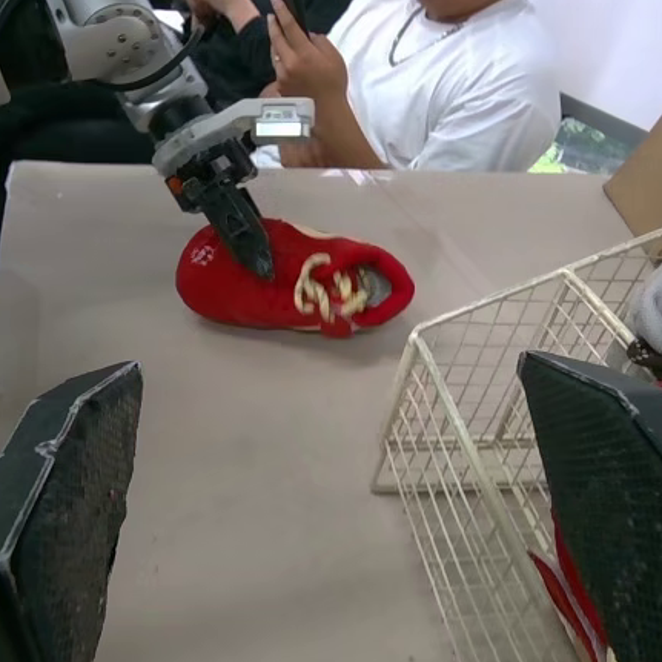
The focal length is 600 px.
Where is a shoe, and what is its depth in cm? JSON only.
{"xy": [337, 286], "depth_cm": 40.1}
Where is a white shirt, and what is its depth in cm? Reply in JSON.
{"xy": [467, 102], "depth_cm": 81.2}
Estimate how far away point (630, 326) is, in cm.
22.2
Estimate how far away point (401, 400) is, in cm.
28.4
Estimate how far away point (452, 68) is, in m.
0.824
